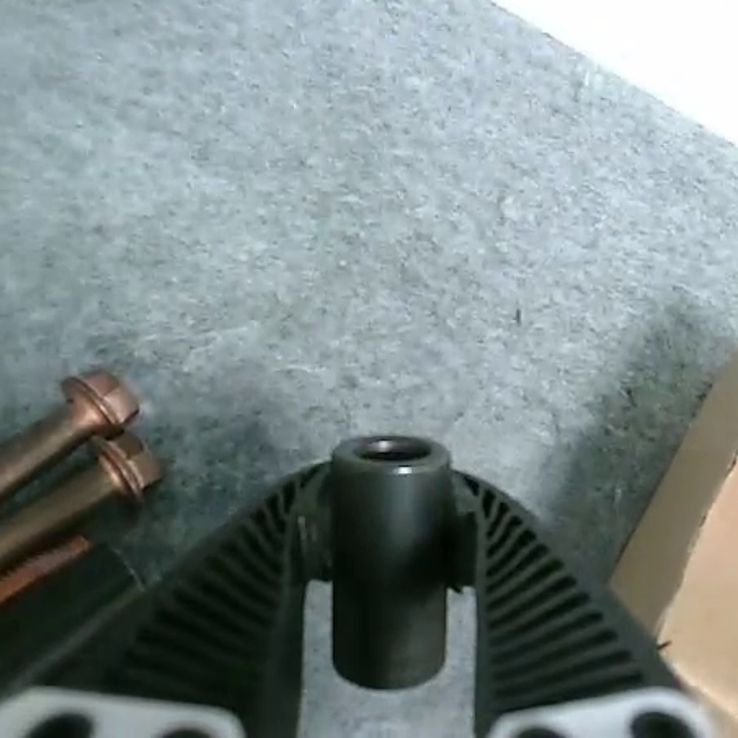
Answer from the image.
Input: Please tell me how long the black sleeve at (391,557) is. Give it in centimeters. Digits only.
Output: 3.8
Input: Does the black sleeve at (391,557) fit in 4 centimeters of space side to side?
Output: yes
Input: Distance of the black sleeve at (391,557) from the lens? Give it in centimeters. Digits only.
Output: 10.9
